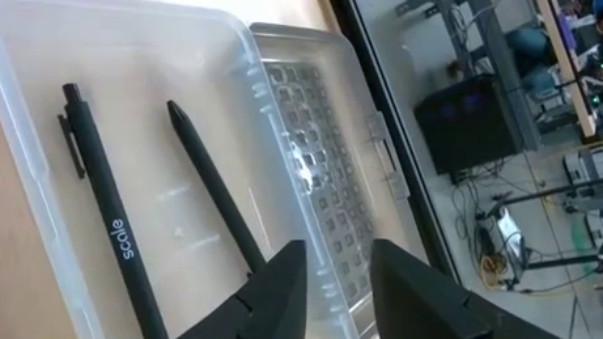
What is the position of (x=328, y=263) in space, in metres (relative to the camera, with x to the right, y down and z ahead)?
(0.016, 0.056, 0.250)

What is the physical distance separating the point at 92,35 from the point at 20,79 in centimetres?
3.8

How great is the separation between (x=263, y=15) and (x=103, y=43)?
0.156 metres

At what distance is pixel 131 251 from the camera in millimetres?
187

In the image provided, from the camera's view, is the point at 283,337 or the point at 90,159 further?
the point at 90,159

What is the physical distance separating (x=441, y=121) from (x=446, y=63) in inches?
33.40

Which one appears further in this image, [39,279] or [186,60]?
[186,60]

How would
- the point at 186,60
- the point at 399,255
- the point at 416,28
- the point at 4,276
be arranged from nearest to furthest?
1. the point at 399,255
2. the point at 4,276
3. the point at 186,60
4. the point at 416,28

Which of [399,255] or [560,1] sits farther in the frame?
[560,1]

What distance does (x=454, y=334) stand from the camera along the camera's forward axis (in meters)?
0.059

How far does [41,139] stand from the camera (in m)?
0.185

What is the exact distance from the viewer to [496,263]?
3.129 meters

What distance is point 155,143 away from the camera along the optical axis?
0.227 m

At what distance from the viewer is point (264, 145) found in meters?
0.257

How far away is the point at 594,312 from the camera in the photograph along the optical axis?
15.413 feet

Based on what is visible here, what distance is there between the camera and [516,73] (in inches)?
102.02

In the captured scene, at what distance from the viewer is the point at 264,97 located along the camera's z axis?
0.831 feet

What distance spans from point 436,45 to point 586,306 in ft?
11.323

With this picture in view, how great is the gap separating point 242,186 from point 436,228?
0.237 m

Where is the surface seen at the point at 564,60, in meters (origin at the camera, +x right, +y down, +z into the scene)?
(1.513, -0.623, 2.431)

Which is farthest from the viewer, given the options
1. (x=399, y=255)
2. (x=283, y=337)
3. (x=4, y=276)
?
(x=4, y=276)

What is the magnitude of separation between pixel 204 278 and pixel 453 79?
134.47 inches

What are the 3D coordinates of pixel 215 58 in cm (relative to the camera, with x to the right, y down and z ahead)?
(-5.2, -6.7, 26.2)
